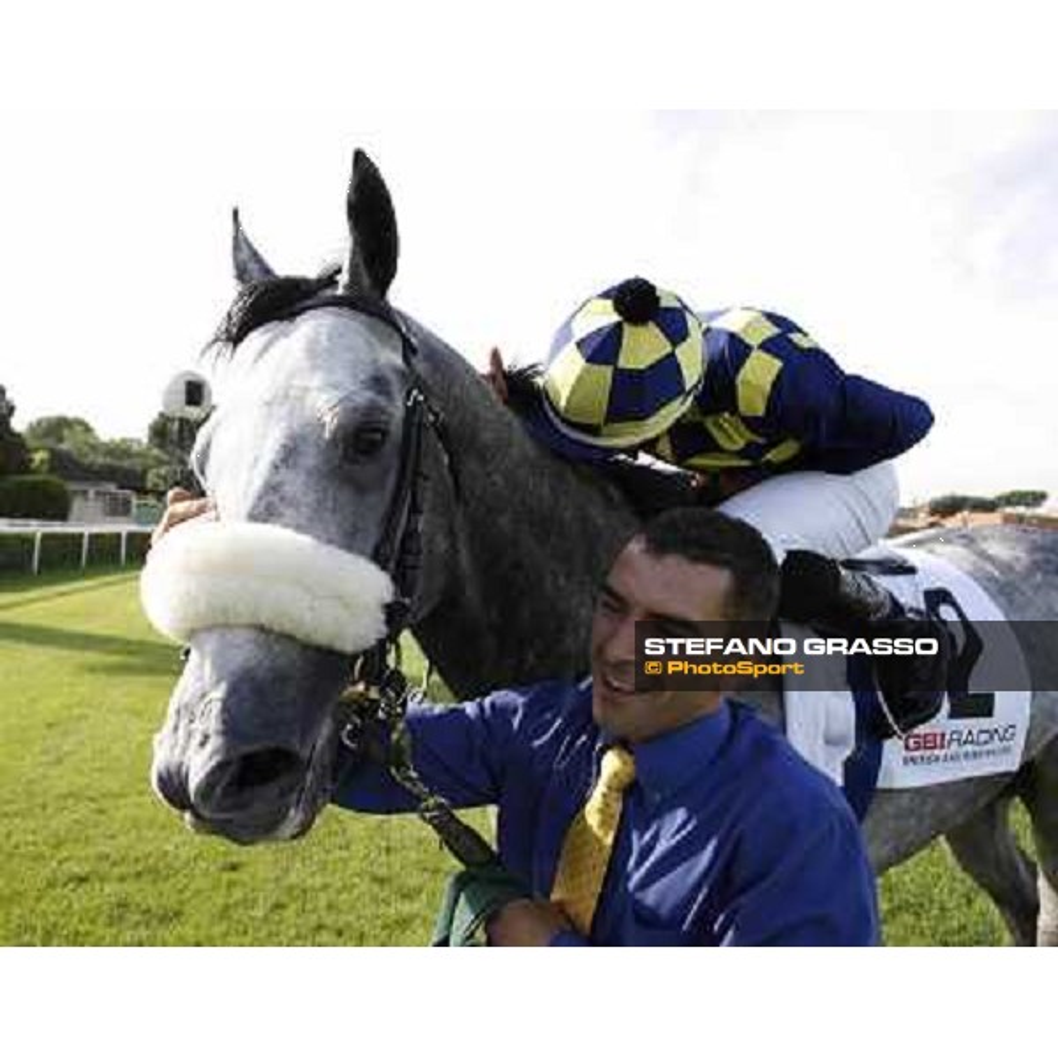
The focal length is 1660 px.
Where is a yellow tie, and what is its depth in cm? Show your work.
Pixel: (593, 841)
Endpoints: (570, 919), (619, 746)
Apparent size = sqrt((619 - 570)^2 + (919 - 746)^2) = 180 px
Physical size ≈ 23.0 cm
Distance = focal length * physical size / apparent size = 1660 * 23.0 / 180 = 212.1 cm
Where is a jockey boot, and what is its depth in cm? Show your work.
Pixel: (870, 623)
Endpoints: (789, 552), (940, 704)
Apparent size = sqrt((940 - 789)^2 + (704 - 552)^2) = 214 px
Physical size ≈ 36.1 cm
Distance = focal length * physical size / apparent size = 1660 * 36.1 / 214 = 280.0 cm
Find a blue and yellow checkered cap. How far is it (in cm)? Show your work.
Pixel: (623, 365)
Endpoints: (565, 434), (679, 298)
Apparent size = sqrt((679 - 565)^2 + (434 - 298)^2) = 177 px
Physical size ≈ 28.2 cm
Distance = focal length * physical size / apparent size = 1660 * 28.2 / 177 = 264.5 cm
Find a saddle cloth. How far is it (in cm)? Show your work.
Pixel: (944, 730)
Endpoints: (840, 785), (981, 588)
Apparent size = sqrt((981 - 840)^2 + (785 - 588)^2) = 242 px
Physical size ≈ 45.4 cm
Distance = focal length * physical size / apparent size = 1660 * 45.4 / 242 = 311.4 cm
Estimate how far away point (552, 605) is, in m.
2.67
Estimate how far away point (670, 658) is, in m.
2.07
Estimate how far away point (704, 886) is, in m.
1.98
